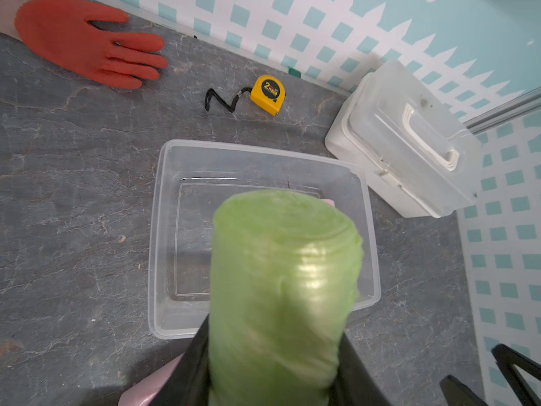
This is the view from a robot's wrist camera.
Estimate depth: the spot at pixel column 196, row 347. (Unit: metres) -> It's roughly 0.077 metres from the lens.
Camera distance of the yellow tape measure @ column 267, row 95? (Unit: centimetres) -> Depth: 39.8 centimetres.
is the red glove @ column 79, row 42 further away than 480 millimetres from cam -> no
